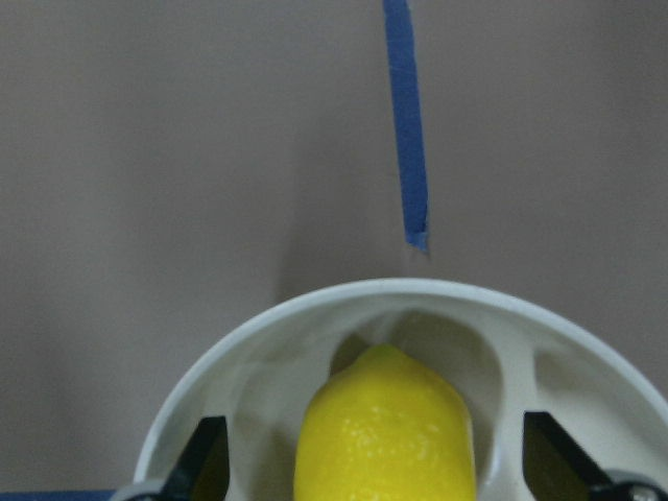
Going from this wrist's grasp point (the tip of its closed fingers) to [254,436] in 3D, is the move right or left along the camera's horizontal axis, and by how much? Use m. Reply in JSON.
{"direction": "left", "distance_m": 0.045}

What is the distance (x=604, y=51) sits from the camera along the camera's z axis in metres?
0.168

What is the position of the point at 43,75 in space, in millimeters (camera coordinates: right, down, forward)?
(-121, -73, 200)

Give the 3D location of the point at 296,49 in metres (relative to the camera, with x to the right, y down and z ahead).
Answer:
(-0.015, -0.076, 0.184)

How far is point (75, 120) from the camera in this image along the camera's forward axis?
0.200 metres

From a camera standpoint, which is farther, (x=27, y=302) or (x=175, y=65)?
(x=27, y=302)

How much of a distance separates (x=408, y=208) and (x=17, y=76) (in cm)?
17.2

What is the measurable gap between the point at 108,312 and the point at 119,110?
0.085 meters

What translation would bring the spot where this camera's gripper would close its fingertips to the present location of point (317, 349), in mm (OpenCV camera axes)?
(-19, -18, 37)

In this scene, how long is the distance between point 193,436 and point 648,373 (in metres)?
0.162

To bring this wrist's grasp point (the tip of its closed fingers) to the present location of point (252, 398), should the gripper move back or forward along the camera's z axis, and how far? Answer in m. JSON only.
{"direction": "forward", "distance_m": 0.035}

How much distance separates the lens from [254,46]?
186mm

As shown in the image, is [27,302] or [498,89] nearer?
[498,89]

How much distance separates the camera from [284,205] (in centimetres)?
19.2

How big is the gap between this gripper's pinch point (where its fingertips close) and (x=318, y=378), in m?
0.043

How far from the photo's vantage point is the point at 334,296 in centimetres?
18.2

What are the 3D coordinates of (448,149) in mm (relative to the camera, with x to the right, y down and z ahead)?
(42, -37, 180)

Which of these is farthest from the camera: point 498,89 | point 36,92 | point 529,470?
point 36,92

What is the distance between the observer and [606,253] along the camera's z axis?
0.176 m

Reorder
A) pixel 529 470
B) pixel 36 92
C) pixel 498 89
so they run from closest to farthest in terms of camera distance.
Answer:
pixel 529 470 → pixel 498 89 → pixel 36 92

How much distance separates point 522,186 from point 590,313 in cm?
5.4

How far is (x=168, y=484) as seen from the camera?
111mm

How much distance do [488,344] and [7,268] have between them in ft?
0.680

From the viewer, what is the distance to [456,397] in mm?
157

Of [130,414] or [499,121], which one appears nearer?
[499,121]

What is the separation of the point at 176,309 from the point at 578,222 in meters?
0.161

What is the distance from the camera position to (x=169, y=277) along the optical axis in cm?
20.3
